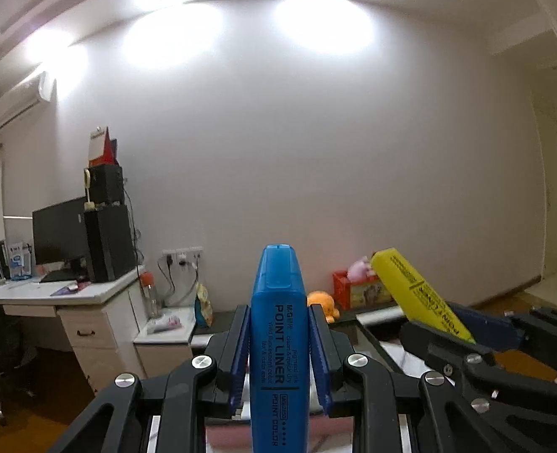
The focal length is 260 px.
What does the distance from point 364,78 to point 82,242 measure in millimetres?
1881

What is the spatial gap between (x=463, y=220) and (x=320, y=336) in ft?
6.679

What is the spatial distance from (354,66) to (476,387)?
5.901 feet

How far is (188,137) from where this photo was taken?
1.341 m

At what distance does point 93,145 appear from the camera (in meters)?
1.055

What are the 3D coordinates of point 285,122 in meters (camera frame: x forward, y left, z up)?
(1.396, -0.039, 0.594)

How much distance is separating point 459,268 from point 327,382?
208.0 centimetres

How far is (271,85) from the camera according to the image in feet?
4.492

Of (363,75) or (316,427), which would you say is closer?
(316,427)

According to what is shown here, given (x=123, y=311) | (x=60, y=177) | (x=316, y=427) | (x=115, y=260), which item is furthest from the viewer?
(x=60, y=177)

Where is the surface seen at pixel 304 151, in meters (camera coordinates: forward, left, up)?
(1.420, -0.144, 0.425)

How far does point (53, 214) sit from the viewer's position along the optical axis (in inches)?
44.20

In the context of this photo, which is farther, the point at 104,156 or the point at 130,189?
the point at 130,189

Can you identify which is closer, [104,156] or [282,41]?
[104,156]

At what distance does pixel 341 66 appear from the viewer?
140.3 centimetres

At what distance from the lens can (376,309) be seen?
123.3 centimetres

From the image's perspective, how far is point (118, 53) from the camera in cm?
122.8

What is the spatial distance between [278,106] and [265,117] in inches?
3.94

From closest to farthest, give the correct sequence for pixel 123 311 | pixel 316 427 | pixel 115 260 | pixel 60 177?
pixel 316 427 < pixel 123 311 < pixel 115 260 < pixel 60 177

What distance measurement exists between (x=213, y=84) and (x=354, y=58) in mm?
929

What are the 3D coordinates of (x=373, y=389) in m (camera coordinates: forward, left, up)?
(0.061, -0.028, -0.047)

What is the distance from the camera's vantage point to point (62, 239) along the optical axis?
1.131 meters

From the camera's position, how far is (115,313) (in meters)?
0.926
